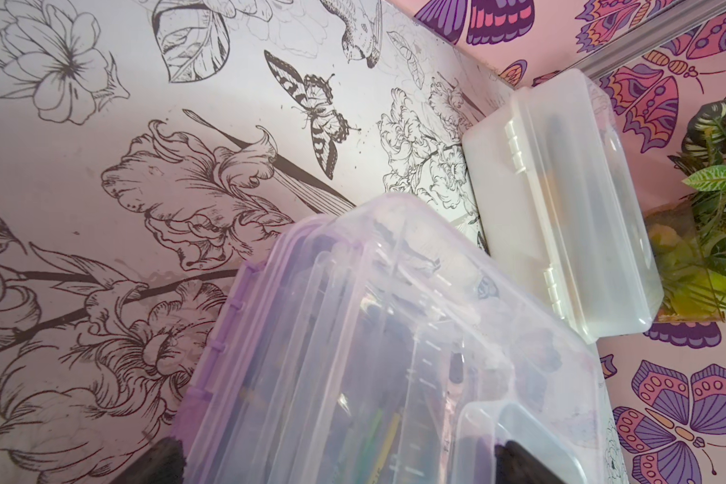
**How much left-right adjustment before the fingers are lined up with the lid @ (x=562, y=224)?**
Around 23cm to the right.

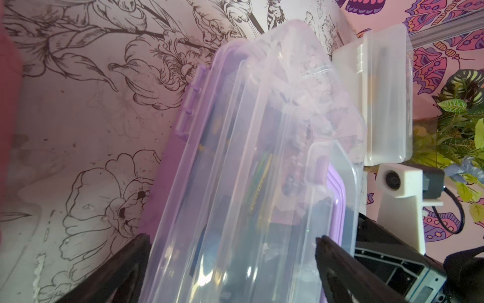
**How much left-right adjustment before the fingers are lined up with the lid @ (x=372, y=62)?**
Around 29cm to the right.

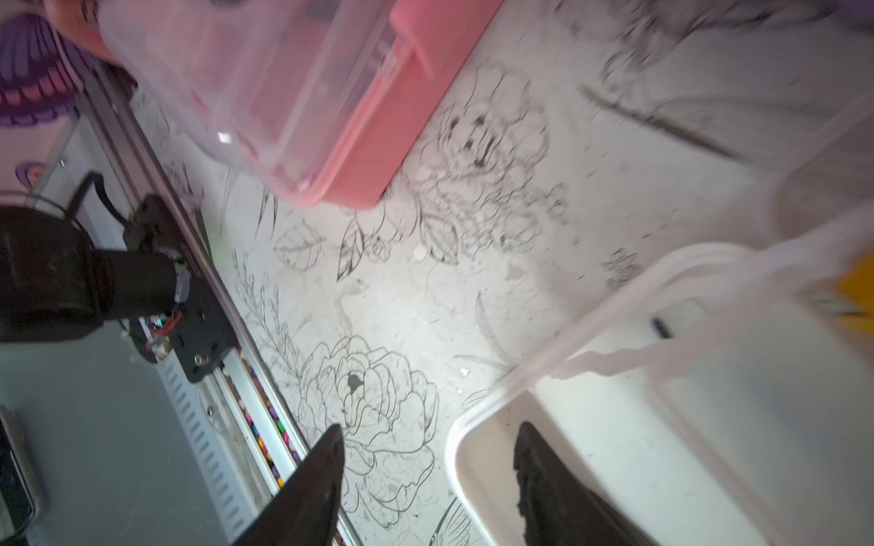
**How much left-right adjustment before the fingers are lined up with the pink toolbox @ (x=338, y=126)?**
Around 5cm to the left.

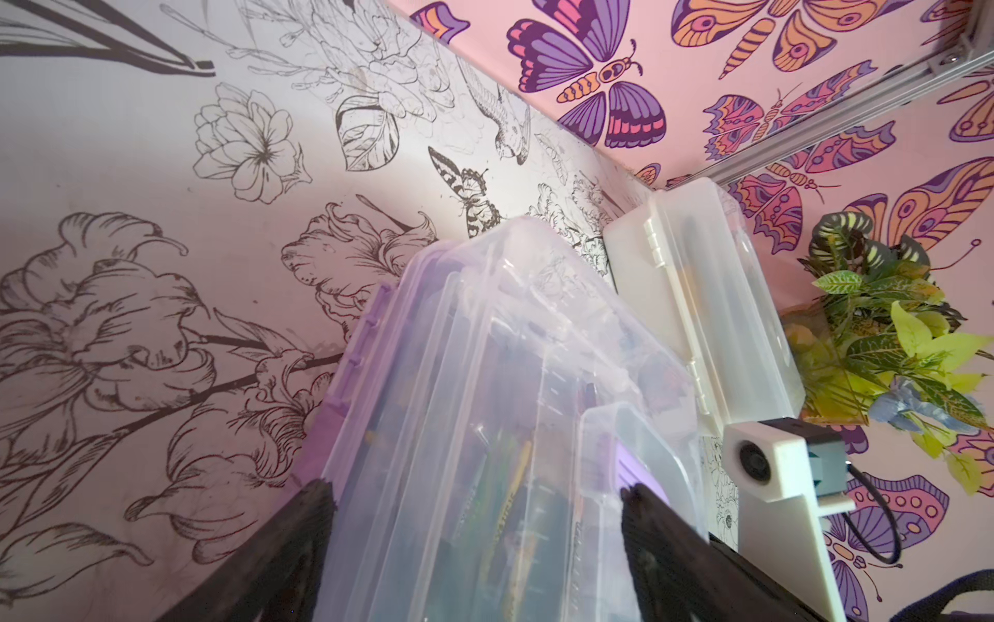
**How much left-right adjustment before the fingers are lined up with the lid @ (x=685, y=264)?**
Around 23cm to the right.

